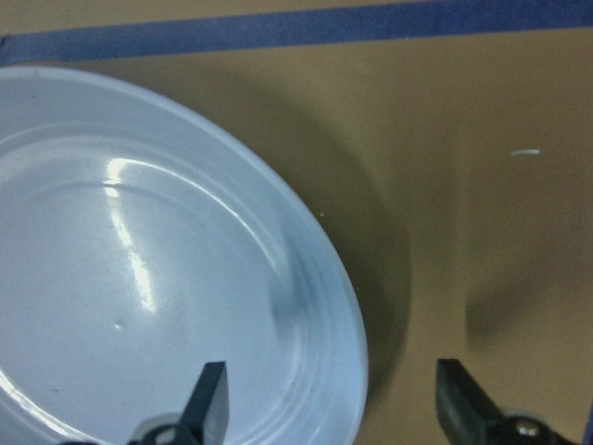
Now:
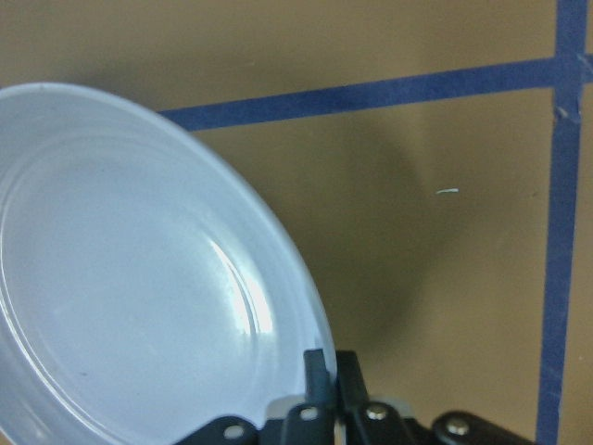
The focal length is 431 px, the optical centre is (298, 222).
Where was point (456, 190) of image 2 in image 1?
[536, 151]
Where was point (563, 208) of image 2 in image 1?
out of view
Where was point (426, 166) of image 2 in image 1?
[503, 117]
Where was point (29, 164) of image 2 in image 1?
out of view
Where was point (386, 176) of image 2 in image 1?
[451, 128]
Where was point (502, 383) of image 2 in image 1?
[554, 386]
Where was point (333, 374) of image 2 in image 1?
on the gripper
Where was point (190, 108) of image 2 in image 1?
[200, 20]
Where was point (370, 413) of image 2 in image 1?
on the gripper
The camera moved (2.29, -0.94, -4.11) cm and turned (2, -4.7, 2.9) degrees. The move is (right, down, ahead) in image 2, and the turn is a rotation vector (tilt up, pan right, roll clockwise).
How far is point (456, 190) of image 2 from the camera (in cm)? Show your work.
In image 1: (536, 151)
Lens distortion: small
Corrected for the turn = (536, 151) rotated by (-2, 4.7, -2.9) degrees = (579, 150)
Disparity in x = 579 - 456 = 123 px
Pixels from centre = 579 - 298 = 281 px
Depth = (focal length * move right - pixels from centre * move ahead) / disparity = (431 * 2.29 - 281 * (-4.11)) / 123 = (986.99 - (-1154.91)) / 123 = 2141.9 / 123 = 17.4 cm
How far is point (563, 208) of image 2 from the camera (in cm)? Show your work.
In image 1: out of view, so can't triangulate
Depth by eye ~ 16.9 cm
